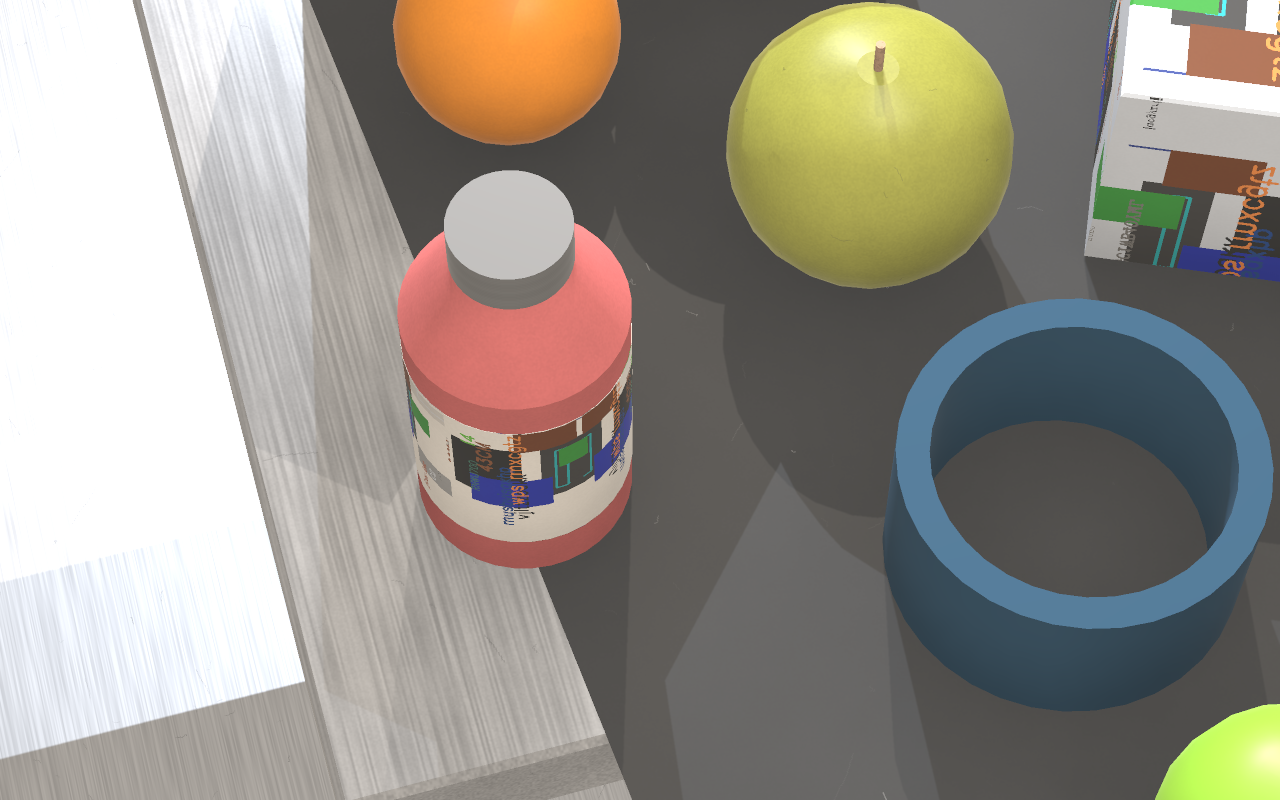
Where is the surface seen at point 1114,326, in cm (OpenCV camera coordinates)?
(12.0, -1.9, 78.6)

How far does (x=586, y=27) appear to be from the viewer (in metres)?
0.83

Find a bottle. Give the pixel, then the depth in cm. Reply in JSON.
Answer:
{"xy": [518, 375], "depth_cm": 72.9}

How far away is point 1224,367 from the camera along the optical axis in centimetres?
78.0

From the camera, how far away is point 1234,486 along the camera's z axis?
0.77 m

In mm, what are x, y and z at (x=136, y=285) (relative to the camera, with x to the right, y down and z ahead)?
(-281, -64, 1735)

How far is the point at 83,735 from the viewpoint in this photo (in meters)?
1.60

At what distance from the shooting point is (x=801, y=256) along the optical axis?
815 millimetres

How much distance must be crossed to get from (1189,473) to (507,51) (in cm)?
21.1

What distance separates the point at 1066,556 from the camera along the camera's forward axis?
2.648ft

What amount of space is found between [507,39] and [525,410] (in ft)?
0.44

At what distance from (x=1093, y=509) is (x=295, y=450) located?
210 mm

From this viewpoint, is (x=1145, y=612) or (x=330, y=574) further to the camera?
(x=330, y=574)

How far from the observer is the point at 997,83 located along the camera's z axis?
2.684 feet

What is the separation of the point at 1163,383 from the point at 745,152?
0.12 meters

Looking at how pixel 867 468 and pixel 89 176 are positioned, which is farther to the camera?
pixel 89 176

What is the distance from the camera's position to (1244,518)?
758mm

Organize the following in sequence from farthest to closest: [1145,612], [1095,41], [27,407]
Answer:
[27,407]
[1095,41]
[1145,612]
